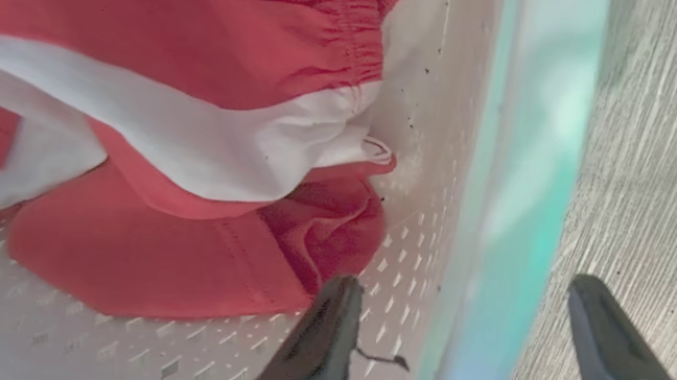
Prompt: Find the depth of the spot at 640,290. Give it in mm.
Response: approx. 217 mm

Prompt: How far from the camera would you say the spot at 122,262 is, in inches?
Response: approx. 8.3 in

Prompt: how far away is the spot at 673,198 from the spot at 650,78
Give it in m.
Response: approx. 0.054 m

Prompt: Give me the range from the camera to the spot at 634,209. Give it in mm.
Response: approx. 204 mm

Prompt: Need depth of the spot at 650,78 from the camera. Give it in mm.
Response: approx. 183 mm

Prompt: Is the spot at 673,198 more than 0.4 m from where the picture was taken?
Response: no

